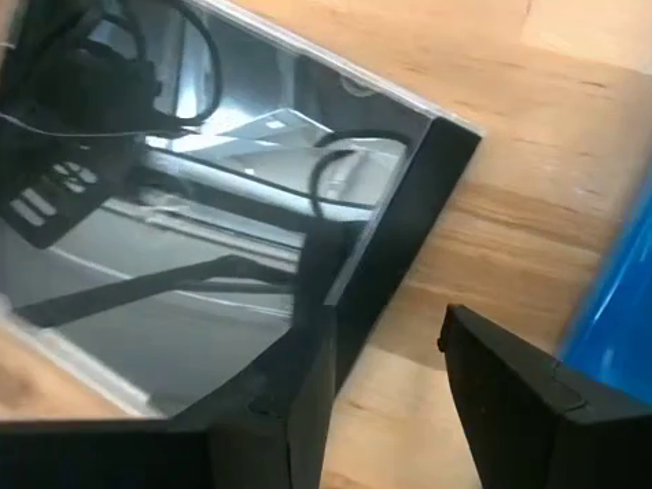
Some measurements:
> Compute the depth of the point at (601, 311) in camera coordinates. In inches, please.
It's 4.1 inches away.
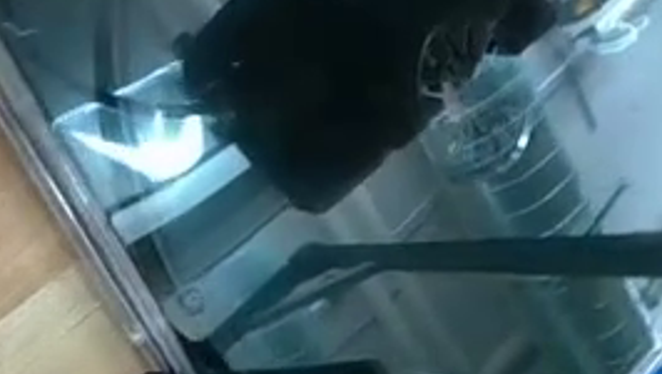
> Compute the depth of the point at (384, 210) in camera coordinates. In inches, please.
It's 5.2 inches away.
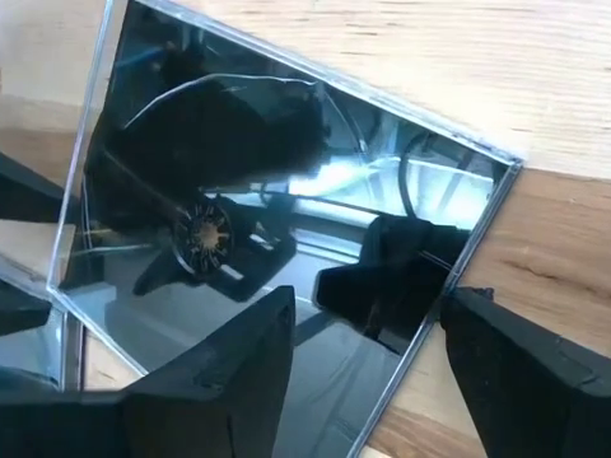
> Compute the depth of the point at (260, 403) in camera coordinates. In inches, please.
It's 2.9 inches away.
